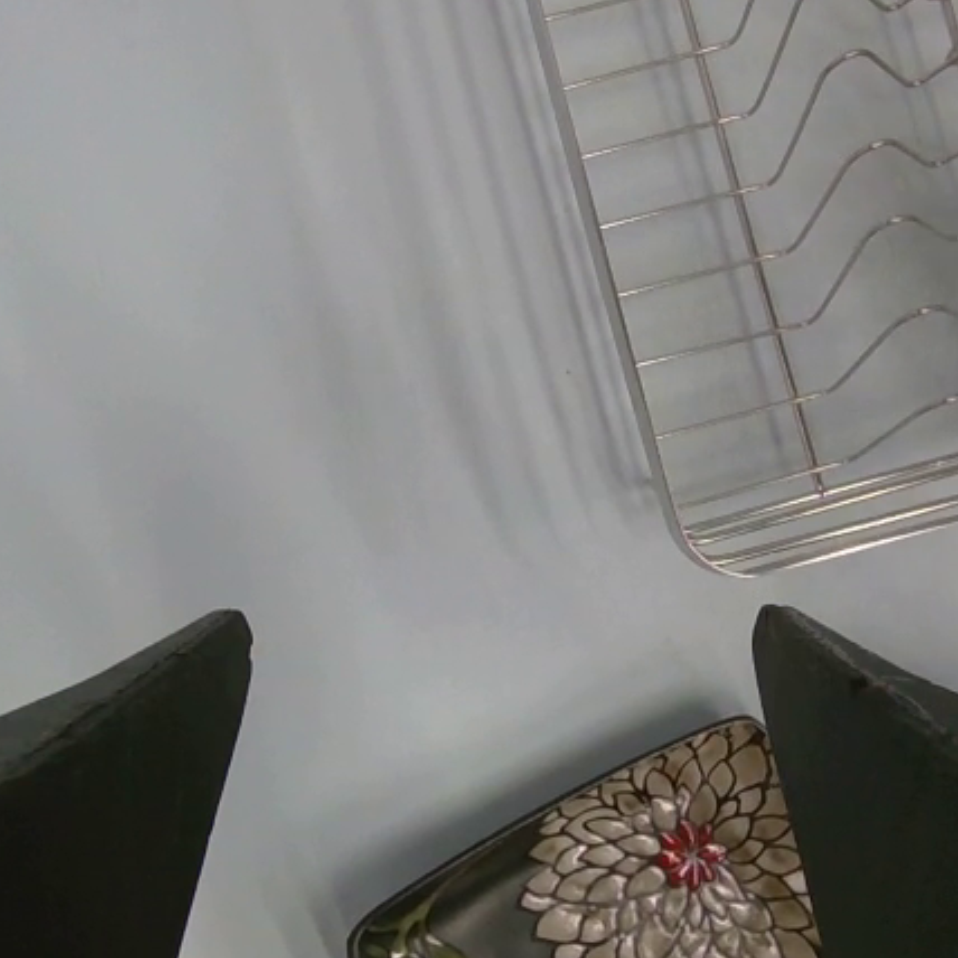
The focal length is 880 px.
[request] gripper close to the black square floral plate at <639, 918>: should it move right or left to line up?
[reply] Right.
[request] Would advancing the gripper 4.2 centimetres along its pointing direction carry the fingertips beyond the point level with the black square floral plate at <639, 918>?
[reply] Yes.
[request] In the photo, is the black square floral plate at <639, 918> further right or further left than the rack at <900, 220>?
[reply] Left.
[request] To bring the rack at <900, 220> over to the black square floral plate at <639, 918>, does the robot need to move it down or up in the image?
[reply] Down.
